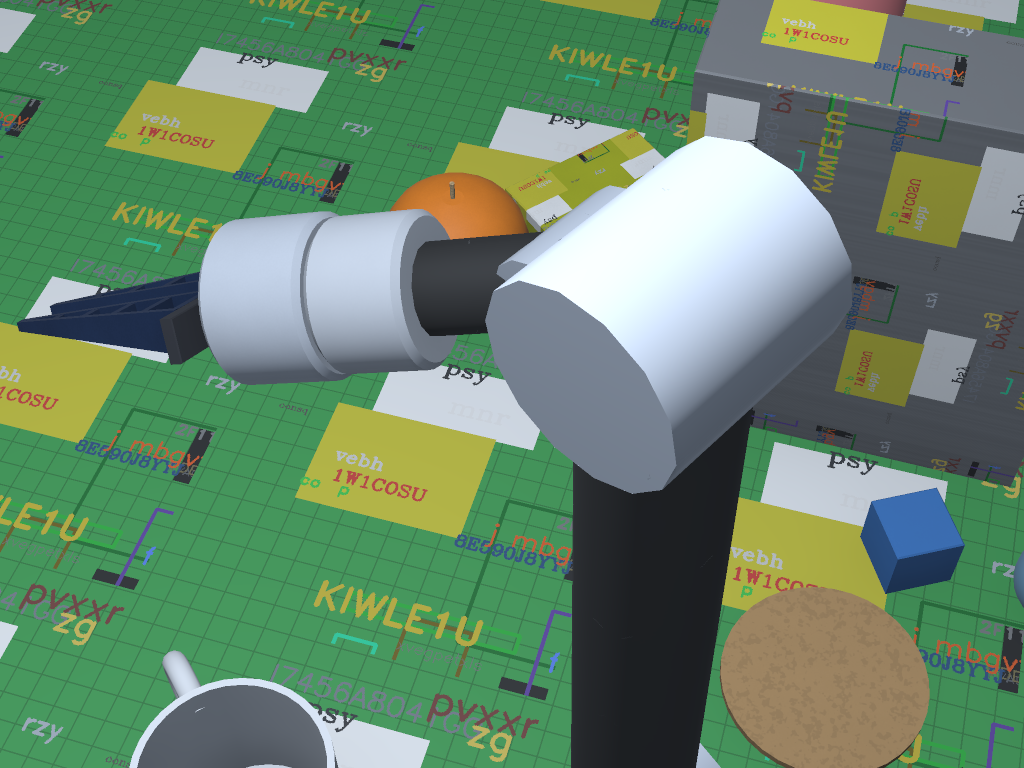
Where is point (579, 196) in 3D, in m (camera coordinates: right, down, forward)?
(0.037, -0.104, 0.837)

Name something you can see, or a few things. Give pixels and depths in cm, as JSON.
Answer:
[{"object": "mug", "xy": [232, 726], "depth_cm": 62.9}]

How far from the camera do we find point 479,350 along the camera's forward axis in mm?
809

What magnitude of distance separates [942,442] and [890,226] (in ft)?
0.480

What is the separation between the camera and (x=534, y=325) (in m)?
0.302

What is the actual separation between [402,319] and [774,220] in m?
0.322

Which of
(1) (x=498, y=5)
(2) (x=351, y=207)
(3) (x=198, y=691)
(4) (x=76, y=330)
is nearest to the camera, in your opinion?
(3) (x=198, y=691)

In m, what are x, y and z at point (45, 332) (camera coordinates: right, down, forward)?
(-0.212, -0.023, 0.687)

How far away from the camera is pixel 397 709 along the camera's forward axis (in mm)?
682

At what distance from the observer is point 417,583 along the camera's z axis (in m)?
0.722

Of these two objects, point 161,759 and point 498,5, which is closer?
point 161,759

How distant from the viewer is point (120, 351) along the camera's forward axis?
81.1cm

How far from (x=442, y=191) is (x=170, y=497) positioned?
0.681ft

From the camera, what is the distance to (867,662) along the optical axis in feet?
2.260

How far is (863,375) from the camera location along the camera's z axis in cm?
71.9

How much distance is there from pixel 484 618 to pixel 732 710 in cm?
12.2

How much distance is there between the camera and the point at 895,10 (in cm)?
72.7

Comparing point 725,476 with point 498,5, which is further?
point 498,5
